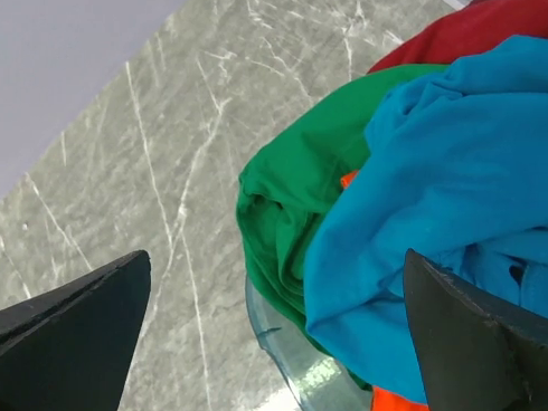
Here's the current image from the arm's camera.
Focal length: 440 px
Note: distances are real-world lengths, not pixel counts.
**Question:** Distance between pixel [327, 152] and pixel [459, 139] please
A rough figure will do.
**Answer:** 12 centimeters

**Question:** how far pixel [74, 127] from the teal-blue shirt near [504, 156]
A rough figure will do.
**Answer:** 62 centimeters

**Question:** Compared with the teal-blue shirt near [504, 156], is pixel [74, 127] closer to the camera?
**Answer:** nope

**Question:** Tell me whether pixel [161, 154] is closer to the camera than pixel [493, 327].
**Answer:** nope

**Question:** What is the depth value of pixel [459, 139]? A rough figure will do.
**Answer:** 23 centimeters

